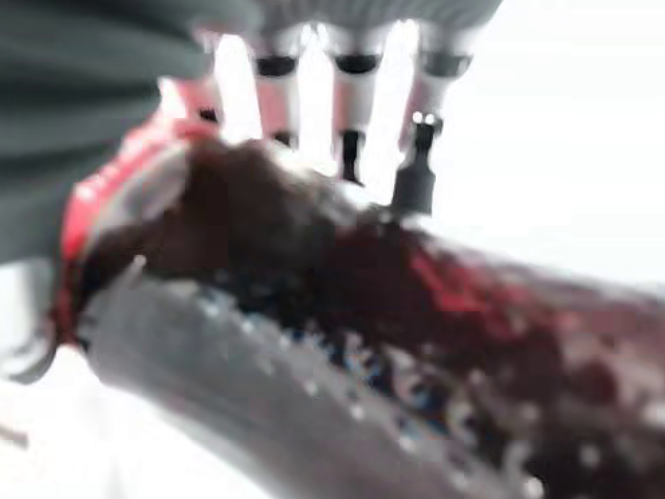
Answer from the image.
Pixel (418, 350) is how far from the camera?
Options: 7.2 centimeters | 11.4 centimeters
7.2 centimeters
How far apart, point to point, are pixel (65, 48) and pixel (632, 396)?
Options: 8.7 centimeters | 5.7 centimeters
8.7 centimeters
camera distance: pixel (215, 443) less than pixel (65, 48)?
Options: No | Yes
No
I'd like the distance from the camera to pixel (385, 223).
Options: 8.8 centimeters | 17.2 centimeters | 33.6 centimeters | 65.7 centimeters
8.8 centimeters
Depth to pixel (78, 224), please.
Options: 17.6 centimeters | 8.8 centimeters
8.8 centimeters
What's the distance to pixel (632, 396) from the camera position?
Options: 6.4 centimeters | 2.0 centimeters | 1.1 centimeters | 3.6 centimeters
6.4 centimeters
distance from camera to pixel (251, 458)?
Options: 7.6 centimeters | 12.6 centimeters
7.6 centimeters
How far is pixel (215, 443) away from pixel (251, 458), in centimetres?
0.9 centimeters
